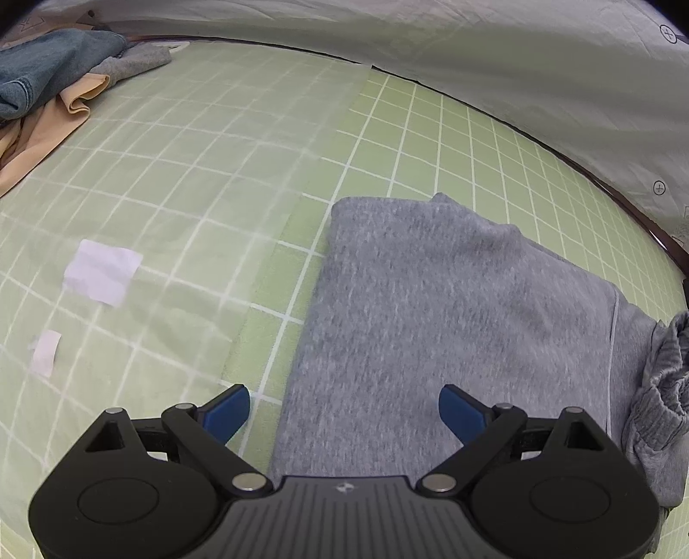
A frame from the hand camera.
### Has point (320, 289) got more than 4.5 inches of space between it and the camera? Format: JSON
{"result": true}

### How far back from the lens is point (408, 237), in inches? Format: JSON
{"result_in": 7.1}

### Depth estimate for point (96, 320), please. [inches] Format: JSON
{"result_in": 6.2}

### Judging by depth only, is point (611, 213) nearer to the viewer than point (594, 263)? Format: JSON
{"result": false}

### Less than 3 inches from the camera: is that where point (333, 262) is? Format: JSON
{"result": false}

### i need the depth for point (149, 395)
[inches] Format: JSON
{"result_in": 5.9}

